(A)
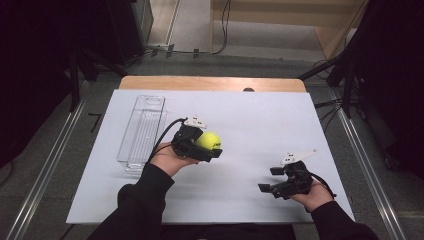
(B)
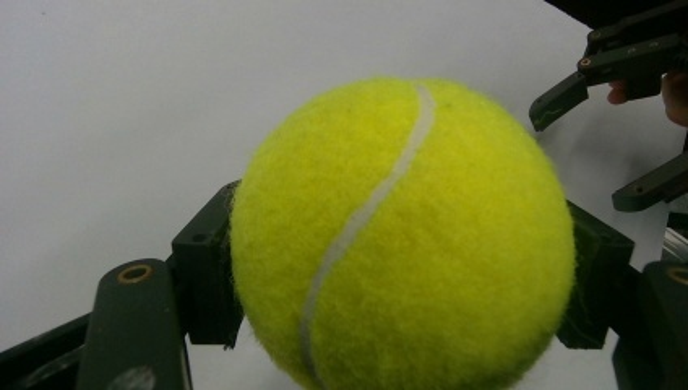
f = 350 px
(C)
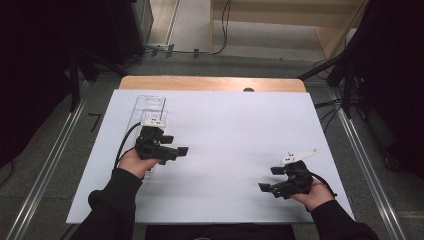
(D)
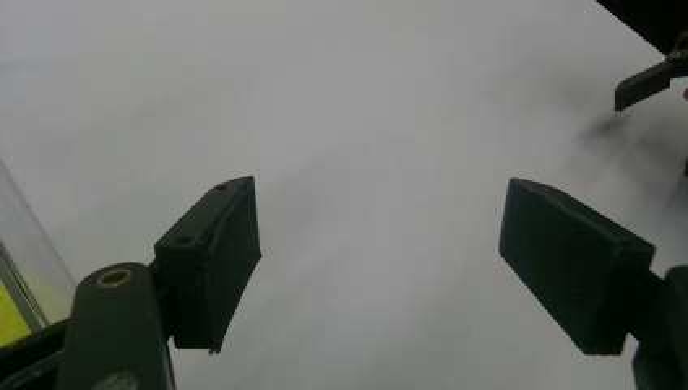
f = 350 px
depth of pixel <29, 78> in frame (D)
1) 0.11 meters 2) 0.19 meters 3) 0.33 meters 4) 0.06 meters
2)

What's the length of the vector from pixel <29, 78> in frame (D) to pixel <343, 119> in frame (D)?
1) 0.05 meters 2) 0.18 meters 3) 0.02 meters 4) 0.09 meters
2)

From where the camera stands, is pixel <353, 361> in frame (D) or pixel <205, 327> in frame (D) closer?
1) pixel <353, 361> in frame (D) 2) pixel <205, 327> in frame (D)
2)

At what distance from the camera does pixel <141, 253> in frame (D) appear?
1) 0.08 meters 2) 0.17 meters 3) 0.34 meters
2)

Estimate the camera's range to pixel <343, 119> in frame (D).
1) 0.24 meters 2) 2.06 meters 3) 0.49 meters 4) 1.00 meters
1)

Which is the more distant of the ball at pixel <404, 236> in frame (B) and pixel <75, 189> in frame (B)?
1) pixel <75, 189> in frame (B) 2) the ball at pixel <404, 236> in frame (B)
1)

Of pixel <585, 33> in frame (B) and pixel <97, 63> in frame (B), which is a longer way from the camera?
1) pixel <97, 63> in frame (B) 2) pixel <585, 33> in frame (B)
2)

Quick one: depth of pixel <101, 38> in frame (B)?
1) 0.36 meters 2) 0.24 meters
2)

